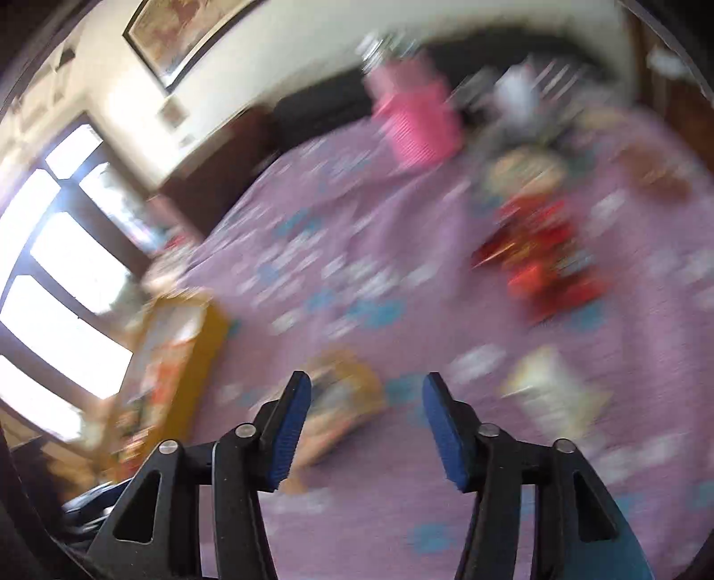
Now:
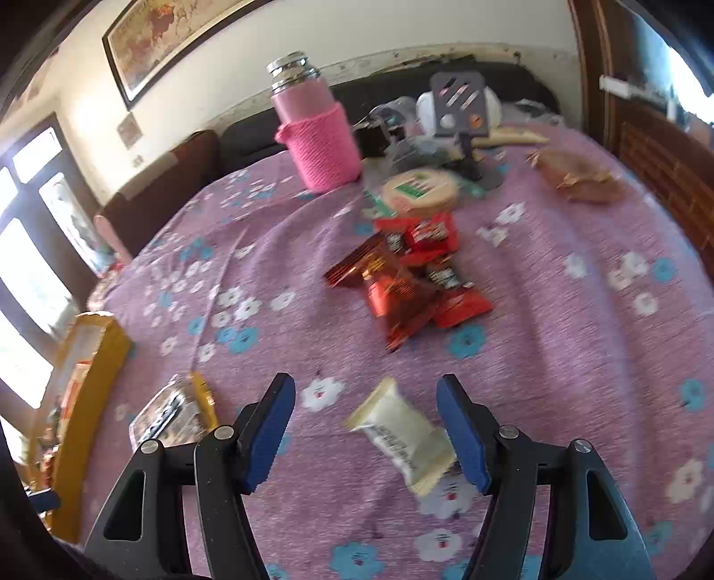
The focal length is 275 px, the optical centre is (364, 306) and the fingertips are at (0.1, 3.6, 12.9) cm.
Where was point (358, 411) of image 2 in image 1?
[513, 379]
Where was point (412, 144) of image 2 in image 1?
[513, 126]
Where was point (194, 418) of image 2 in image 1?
[358, 392]
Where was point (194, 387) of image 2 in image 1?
[347, 361]
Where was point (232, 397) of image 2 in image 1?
[386, 371]
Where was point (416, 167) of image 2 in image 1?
[517, 147]
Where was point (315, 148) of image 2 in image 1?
[415, 126]
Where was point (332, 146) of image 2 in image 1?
[431, 123]
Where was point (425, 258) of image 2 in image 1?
[552, 243]
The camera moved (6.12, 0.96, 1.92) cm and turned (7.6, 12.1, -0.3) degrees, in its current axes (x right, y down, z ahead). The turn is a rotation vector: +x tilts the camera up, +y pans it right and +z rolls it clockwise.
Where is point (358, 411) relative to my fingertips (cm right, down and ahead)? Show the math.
Match in image 1: (513, 379)
Lens distortion: too large to triangulate
Depth by eye ≈ 13.1 cm
Right of the camera ≈ -0.3 cm
Down from the camera ≈ 5.3 cm
From the fingertips = (right, down, depth) - fingertips = (-0.3, 5.3, 13.1) - (0.1, 3.6, 12.9) = (-0.4, 1.7, 0.2) cm
Between the fingers? maybe
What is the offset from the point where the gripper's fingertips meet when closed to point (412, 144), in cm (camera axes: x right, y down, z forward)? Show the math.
Match in image 1: (513, 126)
Lens distortion: too large to triangulate
Depth by eye ≈ 26.5 cm
Right of the camera ≈ 5.4 cm
Down from the camera ≈ -18.1 cm
From the fingertips = (right, down, depth) - fingertips = (5.4, -18.1, 26.5) - (0.1, 3.6, 12.9) = (5.3, -21.7, 13.6) cm
Between the fingers? no
